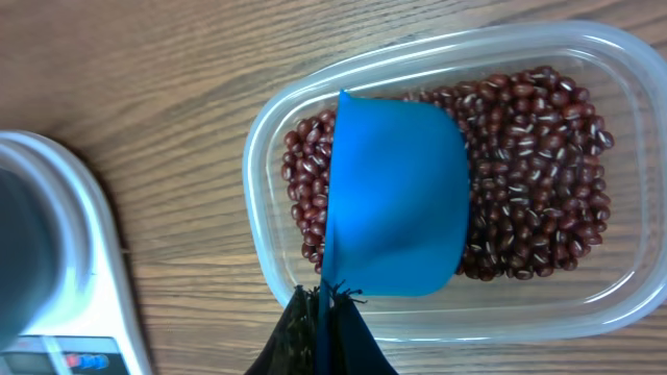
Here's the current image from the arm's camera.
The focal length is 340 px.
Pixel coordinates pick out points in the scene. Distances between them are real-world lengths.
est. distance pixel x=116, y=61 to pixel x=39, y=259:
14.1 cm
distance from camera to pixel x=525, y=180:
14.8 cm
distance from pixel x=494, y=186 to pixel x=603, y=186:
4.1 cm
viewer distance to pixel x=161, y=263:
25.7 cm
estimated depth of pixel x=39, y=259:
20.9 cm
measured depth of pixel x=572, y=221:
14.2 cm
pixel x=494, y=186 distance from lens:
15.2 cm
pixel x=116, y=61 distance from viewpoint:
23.8 cm
